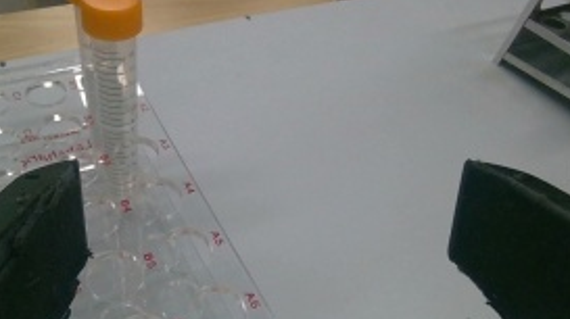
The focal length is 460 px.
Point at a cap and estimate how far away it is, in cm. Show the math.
Position in the image: (111, 1)
Edge pixels: (82, 13), (140, 13)
Size in the image = 140 − 82 = 58 px
True size ≈ 2.0 cm
Depth = focal length × true size ÷ size in the image = 460 × 2.0 ÷ 58 = 15.9 cm
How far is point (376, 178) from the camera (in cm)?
28.0
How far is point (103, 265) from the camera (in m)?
0.145
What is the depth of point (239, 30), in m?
0.375
